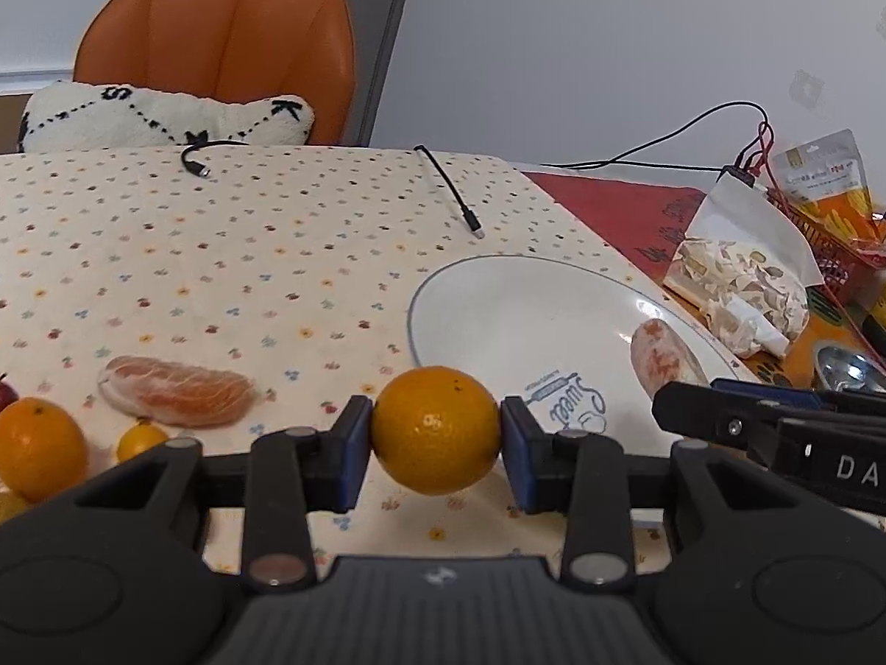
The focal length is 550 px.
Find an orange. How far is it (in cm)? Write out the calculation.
Position in the image: (435, 420)
Endpoints: (435, 367), (435, 494)
Size in the image = 494 - 367 = 127 px
Actual size ≈ 3.4 cm
Distance from the camera = focal length · actual size / size in the image = 550 · 3.4 / 127 = 14.7 cm
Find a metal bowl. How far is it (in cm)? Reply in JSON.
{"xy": [840, 370], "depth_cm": 36.0}
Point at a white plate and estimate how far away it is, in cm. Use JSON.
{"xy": [541, 331], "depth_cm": 33.9}
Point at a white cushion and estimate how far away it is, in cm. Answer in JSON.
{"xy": [67, 114], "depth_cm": 63.8}
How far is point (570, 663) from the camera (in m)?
0.044
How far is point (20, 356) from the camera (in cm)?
20.9
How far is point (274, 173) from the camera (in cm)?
45.9
